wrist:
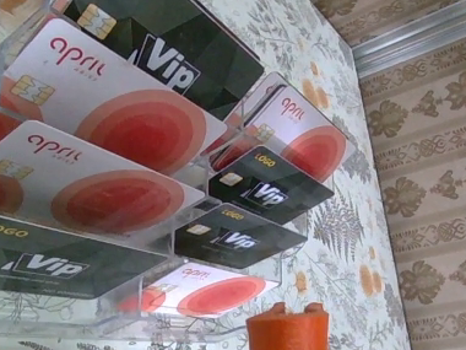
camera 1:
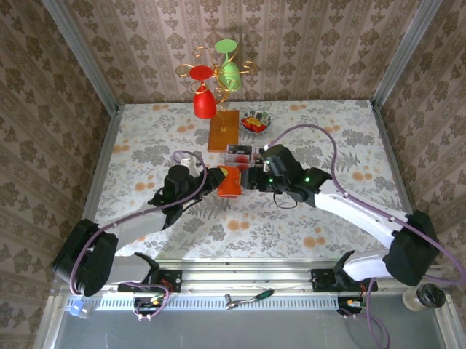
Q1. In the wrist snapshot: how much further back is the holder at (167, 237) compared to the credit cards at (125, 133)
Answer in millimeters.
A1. 37 millimetres.

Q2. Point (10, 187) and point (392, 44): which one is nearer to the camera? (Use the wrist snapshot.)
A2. Point (10, 187).

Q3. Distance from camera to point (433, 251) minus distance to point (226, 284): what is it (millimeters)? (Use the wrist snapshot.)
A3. 440 millimetres.

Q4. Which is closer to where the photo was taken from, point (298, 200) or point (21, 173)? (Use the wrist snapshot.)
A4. Point (21, 173).

